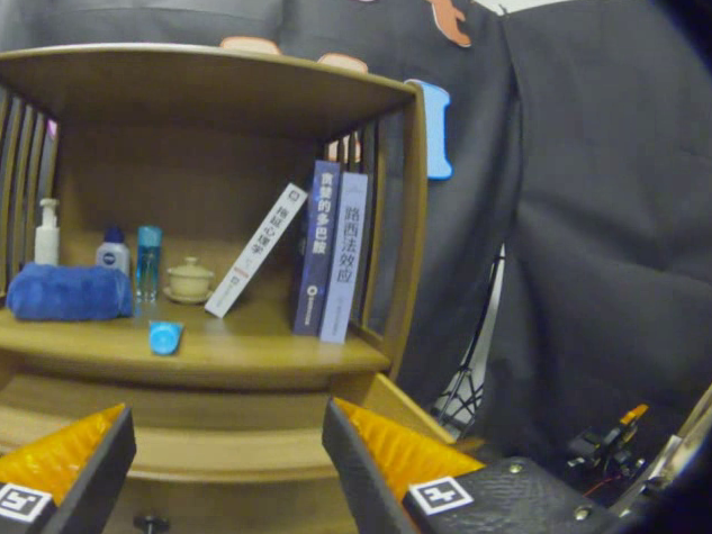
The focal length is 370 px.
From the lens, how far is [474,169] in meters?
1.014

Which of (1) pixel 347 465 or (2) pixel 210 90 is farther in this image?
(2) pixel 210 90

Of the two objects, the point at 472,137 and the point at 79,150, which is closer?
the point at 79,150

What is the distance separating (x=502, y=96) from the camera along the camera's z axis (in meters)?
1.038

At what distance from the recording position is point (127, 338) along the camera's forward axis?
1.208 feet

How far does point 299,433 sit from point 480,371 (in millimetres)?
1010

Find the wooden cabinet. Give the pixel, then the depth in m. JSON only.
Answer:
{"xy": [189, 222], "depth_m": 0.652}

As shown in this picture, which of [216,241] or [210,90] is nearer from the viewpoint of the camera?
[210,90]

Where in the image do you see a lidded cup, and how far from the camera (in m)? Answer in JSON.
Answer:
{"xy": [189, 280], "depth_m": 0.562}

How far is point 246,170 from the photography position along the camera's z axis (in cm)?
69.2

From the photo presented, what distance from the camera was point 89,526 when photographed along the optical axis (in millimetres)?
56

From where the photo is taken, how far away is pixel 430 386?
3.877ft

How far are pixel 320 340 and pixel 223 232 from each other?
0.341 meters

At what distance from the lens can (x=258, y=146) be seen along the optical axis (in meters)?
0.697

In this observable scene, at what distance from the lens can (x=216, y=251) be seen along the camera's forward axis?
2.232 feet

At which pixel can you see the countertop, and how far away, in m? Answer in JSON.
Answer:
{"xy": [178, 351], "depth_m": 0.367}

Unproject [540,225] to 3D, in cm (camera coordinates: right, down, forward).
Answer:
(61.7, -14.7, 108.7)

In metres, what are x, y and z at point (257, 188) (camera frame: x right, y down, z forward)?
(-0.192, -0.182, 0.704)

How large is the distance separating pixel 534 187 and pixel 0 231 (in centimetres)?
136.1

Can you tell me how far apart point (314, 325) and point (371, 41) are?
90.0cm

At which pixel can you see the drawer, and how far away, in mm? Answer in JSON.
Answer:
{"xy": [143, 408], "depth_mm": 387}

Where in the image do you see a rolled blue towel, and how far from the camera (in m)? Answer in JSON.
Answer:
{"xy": [69, 291], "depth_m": 0.363}

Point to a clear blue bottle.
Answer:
(147,263)
